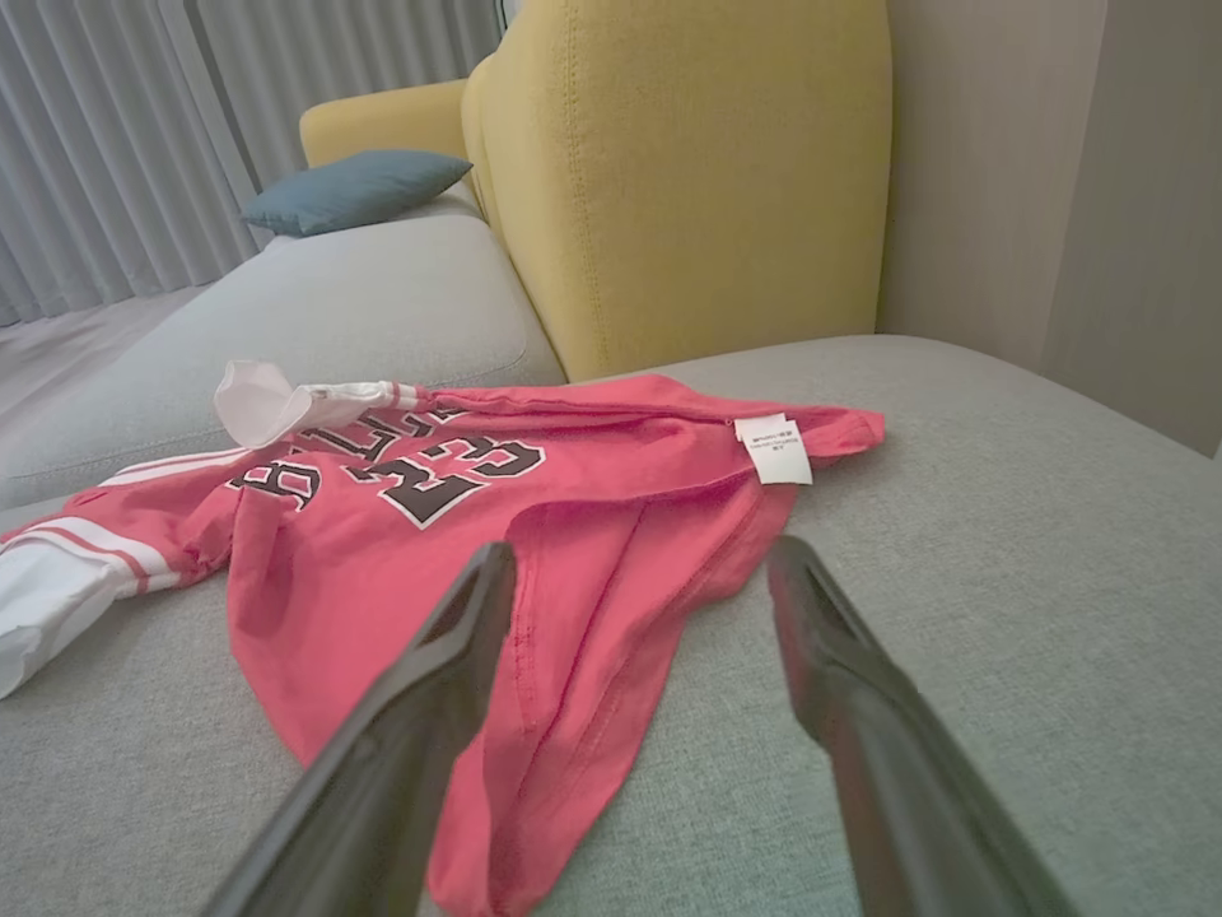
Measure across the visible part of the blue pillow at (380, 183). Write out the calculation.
Physical size: about 55.1 cm
Endpoints: (256, 225), (458, 158)
Size in pixels = sqrt((458 - 256)^2 + (225 - 158)^2) = 213 px
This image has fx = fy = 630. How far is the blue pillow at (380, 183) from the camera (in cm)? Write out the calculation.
Depth = focal length * physical size / size in pixels = 630 * 55.1 / 213 = 163.0 cm
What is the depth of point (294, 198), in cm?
151.5
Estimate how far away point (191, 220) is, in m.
3.114
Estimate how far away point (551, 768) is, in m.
0.183
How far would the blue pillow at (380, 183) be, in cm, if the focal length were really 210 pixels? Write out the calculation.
Depth = focal length * physical size / size in pixels = 210 * 55.1 / 213 = 54.3 cm
